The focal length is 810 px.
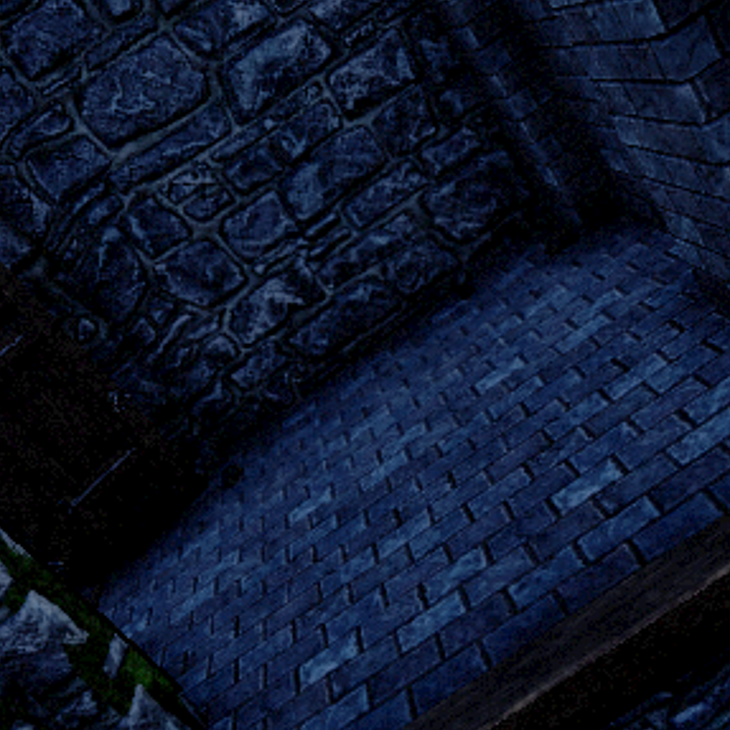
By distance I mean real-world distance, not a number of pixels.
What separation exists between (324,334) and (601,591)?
3.98 meters

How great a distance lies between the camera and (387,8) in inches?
237

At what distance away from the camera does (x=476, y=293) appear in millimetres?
6500

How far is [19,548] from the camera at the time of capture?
370cm

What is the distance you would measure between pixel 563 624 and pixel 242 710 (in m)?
1.79

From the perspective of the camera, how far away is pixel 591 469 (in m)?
3.86

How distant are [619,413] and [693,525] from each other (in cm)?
97

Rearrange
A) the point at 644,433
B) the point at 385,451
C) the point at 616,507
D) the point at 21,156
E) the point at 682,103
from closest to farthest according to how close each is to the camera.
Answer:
the point at 682,103 → the point at 616,507 → the point at 644,433 → the point at 385,451 → the point at 21,156

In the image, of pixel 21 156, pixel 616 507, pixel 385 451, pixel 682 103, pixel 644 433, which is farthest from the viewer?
pixel 21 156

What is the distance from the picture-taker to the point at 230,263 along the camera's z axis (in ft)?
21.4

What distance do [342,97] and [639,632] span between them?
4.59m

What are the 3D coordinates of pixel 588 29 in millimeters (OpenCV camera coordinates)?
(999, -1479, 3567)

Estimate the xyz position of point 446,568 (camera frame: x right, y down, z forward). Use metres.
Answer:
(0.41, 1.00, 3.95)

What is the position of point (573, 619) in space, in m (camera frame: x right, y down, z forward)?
(0.82, 0.99, 3.11)

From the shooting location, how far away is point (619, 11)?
10.4 ft

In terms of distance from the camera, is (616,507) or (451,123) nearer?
(616,507)

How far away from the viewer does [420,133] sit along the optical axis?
20.8 feet

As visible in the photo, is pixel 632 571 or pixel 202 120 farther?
pixel 202 120

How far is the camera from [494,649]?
3.32 metres

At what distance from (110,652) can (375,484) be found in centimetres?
185

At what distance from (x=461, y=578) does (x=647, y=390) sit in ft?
4.43

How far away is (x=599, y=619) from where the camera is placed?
3.03 meters

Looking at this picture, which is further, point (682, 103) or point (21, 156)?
point (21, 156)
